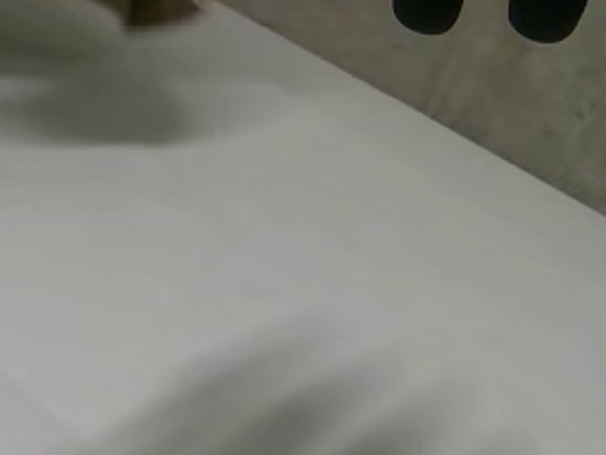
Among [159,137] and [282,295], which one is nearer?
[282,295]

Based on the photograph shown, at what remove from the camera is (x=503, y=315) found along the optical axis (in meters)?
0.38

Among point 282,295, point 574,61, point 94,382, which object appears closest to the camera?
point 94,382

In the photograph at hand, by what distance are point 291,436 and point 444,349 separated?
0.340 ft

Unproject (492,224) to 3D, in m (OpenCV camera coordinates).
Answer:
(0.108, -0.001, 0.497)

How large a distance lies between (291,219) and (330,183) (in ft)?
0.24

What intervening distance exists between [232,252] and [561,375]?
0.465ft

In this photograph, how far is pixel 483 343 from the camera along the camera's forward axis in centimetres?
34.0

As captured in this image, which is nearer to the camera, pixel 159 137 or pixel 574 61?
pixel 159 137

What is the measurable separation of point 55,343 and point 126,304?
3.5 cm

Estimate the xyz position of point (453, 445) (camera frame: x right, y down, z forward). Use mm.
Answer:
(47, 68, 261)

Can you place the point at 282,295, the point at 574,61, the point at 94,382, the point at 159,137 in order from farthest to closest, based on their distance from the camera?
the point at 574,61 → the point at 159,137 → the point at 282,295 → the point at 94,382

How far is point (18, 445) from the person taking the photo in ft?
0.62

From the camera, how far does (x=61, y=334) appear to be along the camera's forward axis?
0.763 feet

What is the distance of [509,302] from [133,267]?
188mm

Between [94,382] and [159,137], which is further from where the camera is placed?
[159,137]

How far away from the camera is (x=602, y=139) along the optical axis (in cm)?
65.8

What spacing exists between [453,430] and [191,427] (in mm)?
93

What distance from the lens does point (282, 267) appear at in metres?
0.33

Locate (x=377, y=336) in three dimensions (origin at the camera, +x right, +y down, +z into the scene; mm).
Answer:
(27, 40, 307)

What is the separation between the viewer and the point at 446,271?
39.3 cm

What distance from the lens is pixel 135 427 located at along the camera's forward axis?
0.688ft

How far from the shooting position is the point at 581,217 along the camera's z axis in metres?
0.61
